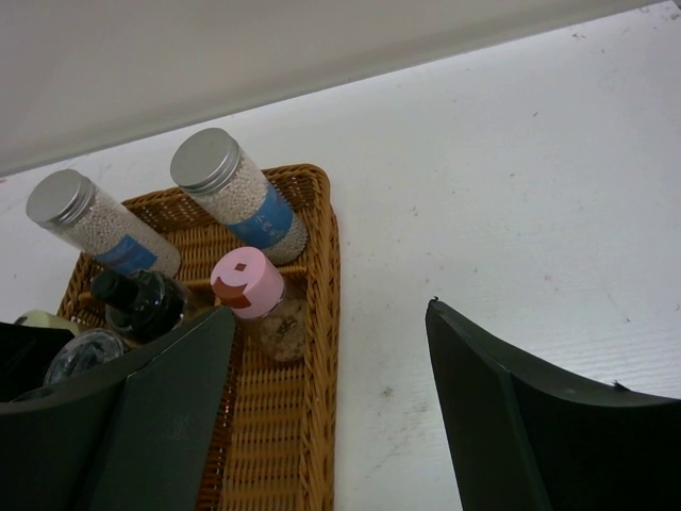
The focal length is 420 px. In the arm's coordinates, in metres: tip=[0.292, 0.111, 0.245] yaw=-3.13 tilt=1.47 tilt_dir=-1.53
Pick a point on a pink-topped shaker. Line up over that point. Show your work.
Pink-topped shaker: at (247, 283)
Going straight down, the gripper lands at: (423, 437)
Offset right in the picture ≈ -0.100 m
Offset up in the picture ≈ 0.089 m
Picture right, in the arm's axes = (cos(yaw), sin(yaw)) = (cos(-3.13), sin(-3.13)) = (-1.000, -0.012)
Picture up, in the arm's axes = (-sin(yaw), cos(yaw)) = (0.012, -1.000)
Move = offset right × picture right + offset up × picture up = -0.100 × (-1.000, -0.012) + 0.089 × (0.012, -1.000) = (0.101, -0.088) m
Target = tip + move = (0.292, 0.111) + (0.101, -0.088) = (0.393, 0.023) m
Length of the move = √(0.101² + (-0.088)²) = 0.134 m
Lined up before moving (within 0.02 m)? 0.134 ≥ 0.02, so no
